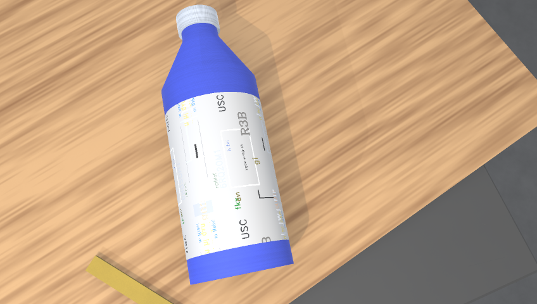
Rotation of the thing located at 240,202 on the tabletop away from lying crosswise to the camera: 79°
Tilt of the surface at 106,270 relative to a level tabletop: 0°
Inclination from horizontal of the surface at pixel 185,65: 36°
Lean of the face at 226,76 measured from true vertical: 68°
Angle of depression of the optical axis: 75°
